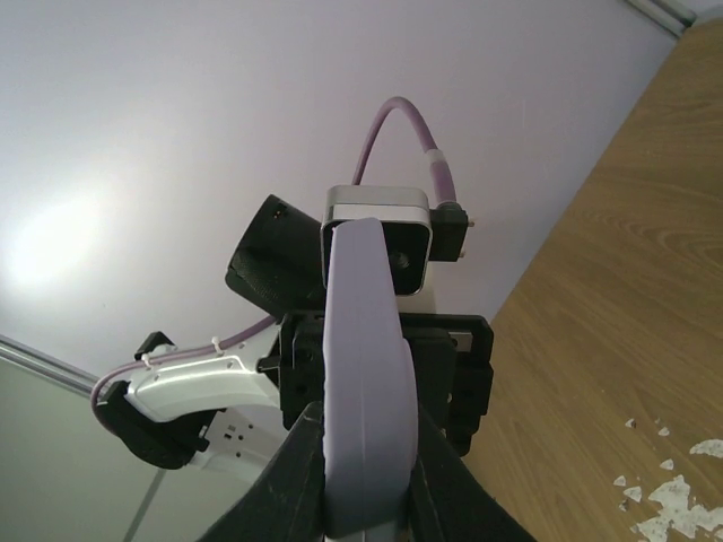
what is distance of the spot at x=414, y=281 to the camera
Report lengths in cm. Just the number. 18.4
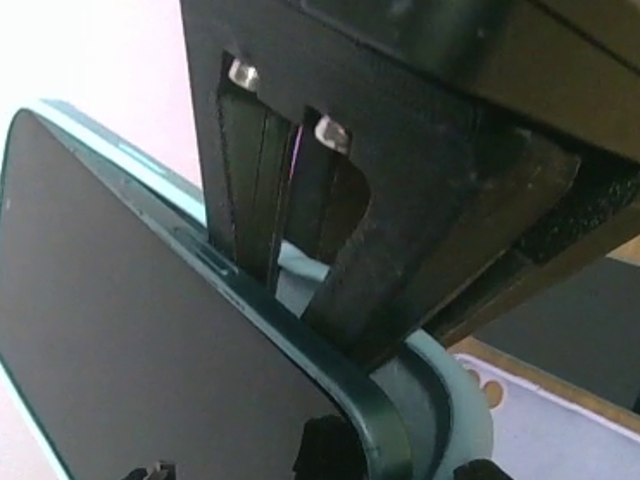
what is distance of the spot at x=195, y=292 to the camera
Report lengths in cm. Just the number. 11.5
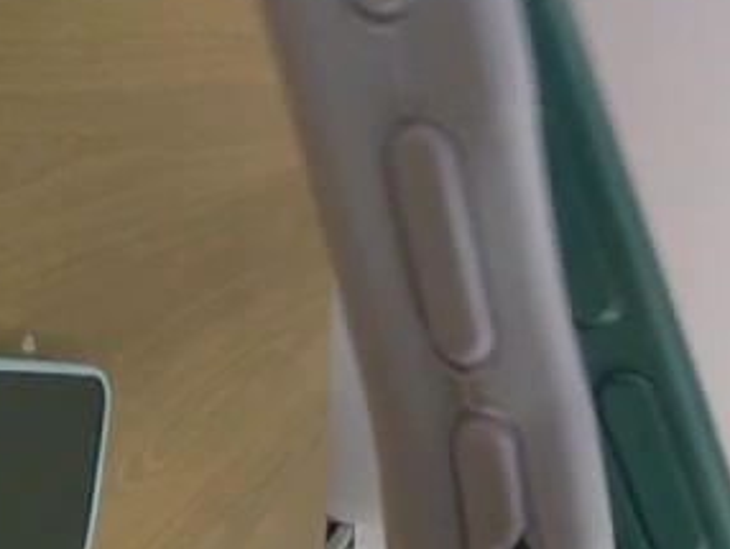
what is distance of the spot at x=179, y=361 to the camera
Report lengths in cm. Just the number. 45.6
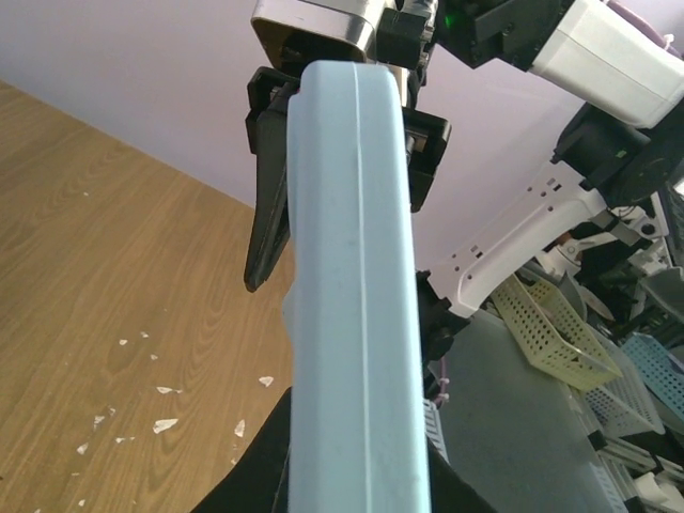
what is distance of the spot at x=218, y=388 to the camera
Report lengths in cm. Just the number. 41.6
